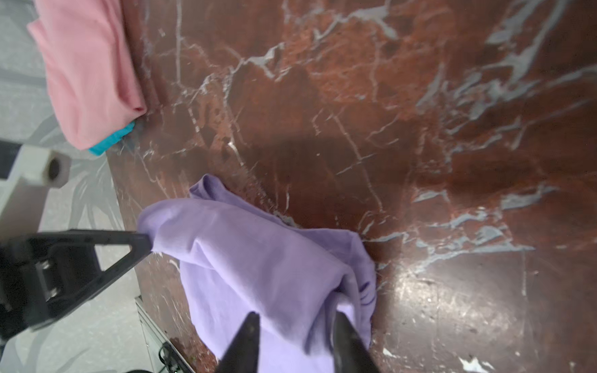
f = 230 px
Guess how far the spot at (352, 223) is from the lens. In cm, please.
Approximately 16 cm.
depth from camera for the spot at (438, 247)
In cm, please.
Approximately 13 cm.
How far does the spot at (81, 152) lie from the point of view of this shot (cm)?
Approximately 56 cm.
